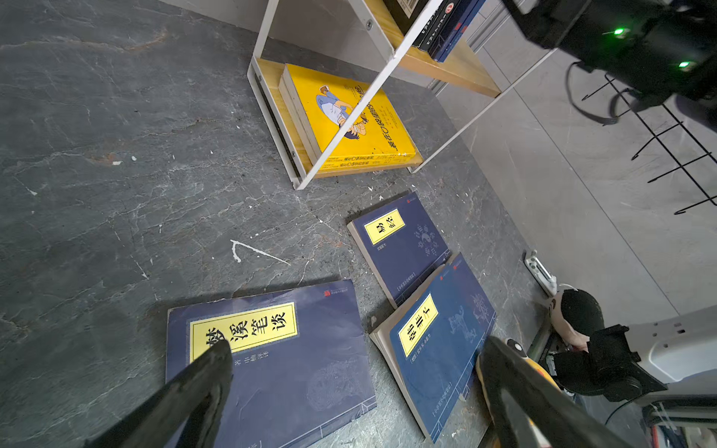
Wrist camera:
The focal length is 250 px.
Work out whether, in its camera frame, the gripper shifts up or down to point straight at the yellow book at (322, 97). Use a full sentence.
The gripper, to aim squarely at the yellow book at (322, 97), must move in the image up.
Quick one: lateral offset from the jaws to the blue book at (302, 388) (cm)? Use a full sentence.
The arm's lateral step to align the jaws with the blue book at (302, 388) is 5.1 cm to the left.
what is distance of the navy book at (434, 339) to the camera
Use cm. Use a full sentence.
The range from the camera to the navy book at (434, 339) is 34.3 cm.
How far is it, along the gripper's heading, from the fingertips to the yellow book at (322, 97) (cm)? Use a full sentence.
The remaining forward travel before the fingers are even with the yellow book at (322, 97) is 33.6 cm.
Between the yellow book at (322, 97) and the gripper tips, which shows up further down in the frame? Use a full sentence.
In the frame, the gripper tips appear further down.
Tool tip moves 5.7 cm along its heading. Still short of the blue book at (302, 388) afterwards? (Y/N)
Y.
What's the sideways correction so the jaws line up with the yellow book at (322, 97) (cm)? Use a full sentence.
Centering the tool tip on the yellow book at (322, 97) calls for a sideways translation of 4.7 cm to the left.
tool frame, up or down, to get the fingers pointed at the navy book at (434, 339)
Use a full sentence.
To aim directly at the navy book at (434, 339), the end effector must shift, in its own frame, down.
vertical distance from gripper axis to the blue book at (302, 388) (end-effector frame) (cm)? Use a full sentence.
In gripper coordinates, the vertical delta from the gripper's pointing axis to the blue book at (302, 388) is 15.9 cm down.
